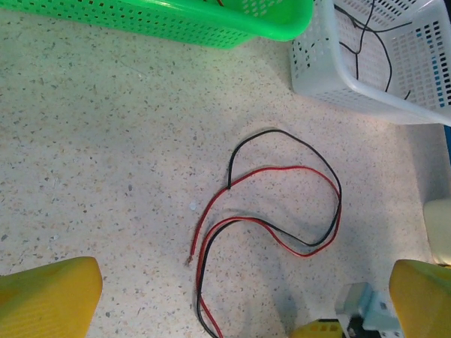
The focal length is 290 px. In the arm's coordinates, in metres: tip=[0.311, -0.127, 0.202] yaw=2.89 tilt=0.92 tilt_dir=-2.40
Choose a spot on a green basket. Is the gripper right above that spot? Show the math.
Green basket: pixel (274, 13)
Where the gripper would land: (113, 254)
Error right in the picture: about 0.123 m
Error up in the picture: about 0.259 m
Picture right, in the arm's axes = (cos(yaw), sin(yaw)) = (cos(2.89), sin(2.89)) = (-0.969, 0.249)
Picture up, in the arm's axes = (-sin(yaw), cos(yaw)) = (-0.249, -0.969)
Move = error right * picture right + error up * picture up = 0.123 * (-0.969, 0.249) + 0.259 * (-0.249, -0.969) = (-0.184, -0.220) m
Goal = tip + move = (0.311, -0.127) + (-0.184, -0.220) = (0.127, -0.347) m
Length of the move = sqrt((-0.184)^2 + (-0.220)^2) = 0.287 m
Lined up (within 0.02 m)? 0.287 >= 0.02, so no
